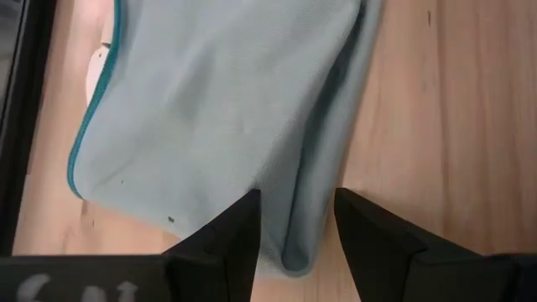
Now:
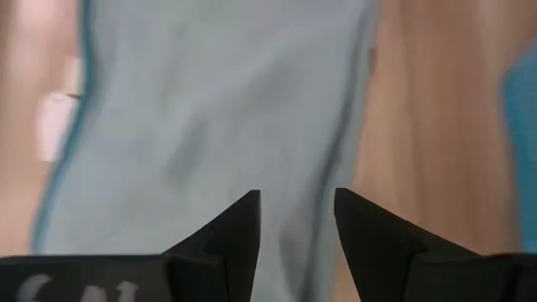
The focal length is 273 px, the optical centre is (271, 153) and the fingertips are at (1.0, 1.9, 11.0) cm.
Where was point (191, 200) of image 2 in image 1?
[192, 138]
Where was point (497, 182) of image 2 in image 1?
out of view
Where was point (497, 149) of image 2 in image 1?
out of view
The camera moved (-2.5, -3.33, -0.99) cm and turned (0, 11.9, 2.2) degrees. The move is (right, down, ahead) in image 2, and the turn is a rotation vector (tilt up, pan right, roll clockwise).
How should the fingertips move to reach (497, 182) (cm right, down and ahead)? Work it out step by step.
In image 1: out of view, so can't triangulate
Estimated depth ≈ 11.6 cm
Right of the camera ≈ 9.8 cm
Down from the camera ≈ 1.2 cm
Offset = (right, down, depth) - fingertips = (9.8, 1.2, 11.6) - (1.0, 1.9, 11.0) = (8.8, -0.7, 0.6) cm
Is that point where the fingertips would close? no
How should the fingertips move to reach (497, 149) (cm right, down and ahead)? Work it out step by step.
In image 1: out of view, so can't triangulate
Estimated depth ≈ 11.8 cm
Right of the camera = (x - centre x) · depth / focal length = (497 - 271) · 11.8 / 273 = 9.8 cm
Down from the camera = (y - centre y) · depth / focal length = (149 - 153) · 11.8 / 273 = -0.2 cm
Offset = (right, down, depth) - fingertips = (9.8, -0.2, 11.8) - (1.0, 1.9, 11.0) = (8.8, -2.1, 0.8) cm
Is that point where the fingertips would close? no
